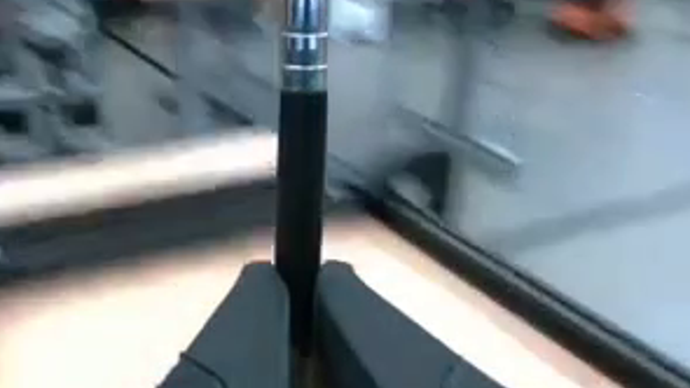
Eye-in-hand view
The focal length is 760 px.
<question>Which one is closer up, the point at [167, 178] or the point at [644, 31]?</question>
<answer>The point at [167, 178], it seems.</answer>
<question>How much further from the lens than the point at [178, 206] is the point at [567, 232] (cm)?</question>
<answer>Around 198 centimeters, I think.</answer>
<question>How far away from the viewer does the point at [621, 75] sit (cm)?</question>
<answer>About 425 centimeters from the camera.</answer>
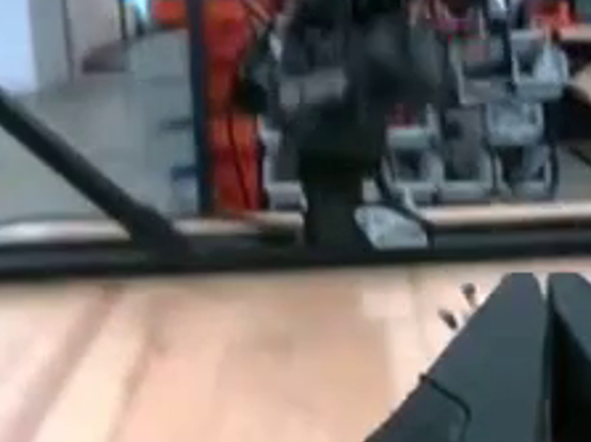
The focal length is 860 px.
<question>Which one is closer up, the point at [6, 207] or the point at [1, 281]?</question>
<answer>The point at [1, 281], it seems.</answer>
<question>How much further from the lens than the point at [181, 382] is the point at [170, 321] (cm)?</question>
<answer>Around 10 centimeters, I think.</answer>
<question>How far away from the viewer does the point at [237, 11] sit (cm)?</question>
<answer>About 263 centimeters from the camera.</answer>
